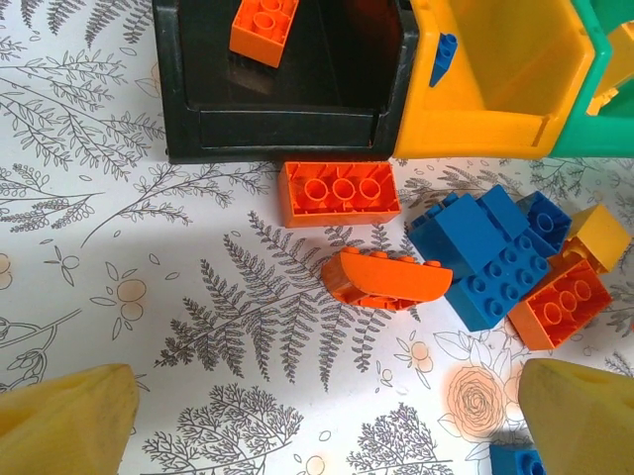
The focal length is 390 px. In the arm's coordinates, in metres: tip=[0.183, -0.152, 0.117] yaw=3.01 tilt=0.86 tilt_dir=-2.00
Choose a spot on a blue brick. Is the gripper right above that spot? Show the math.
Blue brick: pixel (482, 297)
Where the gripper would land: (257, 381)
Error right in the picture ≈ 0.122 m
Error up in the picture ≈ 0.044 m
Picture right, in the arm's axes = (cos(yaw), sin(yaw)) = (cos(3.01), sin(3.01)) = (-0.991, 0.131)
Picture up, in the arm's axes = (-sin(yaw), cos(yaw)) = (-0.131, -0.991)
Move = error right × picture right + error up × picture up = 0.122 × (-0.991, 0.131) + 0.044 × (-0.131, -0.991) = (-0.127, -0.028) m
Goal = tip + move = (0.183, -0.152) + (-0.127, -0.028) = (0.056, -0.180) m
Distance to move = √((-0.127)² + (-0.028)²) = 0.130 m
Lined up (within 0.02 m)? 0.130 ≥ 0.02, so no
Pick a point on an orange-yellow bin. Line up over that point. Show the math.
Orange-yellow bin: pixel (502, 101)
Where the gripper would land: (257, 381)
Error right in the picture ≈ 0.166 m
Error up in the picture ≈ 0.189 m
Picture right, in the arm's axes = (cos(yaw), sin(yaw)) = (cos(3.01), sin(3.01)) = (-0.991, 0.131)
Picture up, in the arm's axes = (-sin(yaw), cos(yaw)) = (-0.131, -0.991)
Move = error right × picture right + error up × picture up = 0.166 × (-0.991, 0.131) + 0.189 × (-0.131, -0.991) = (-0.189, -0.166) m
Goal = tip + move = (0.183, -0.152) + (-0.189, -0.166) = (-0.006, -0.318) m
Distance to move = √((-0.189)² + (-0.166)²) = 0.252 m
Lined up before moving (within 0.02 m)? 0.252 ≥ 0.02, so no
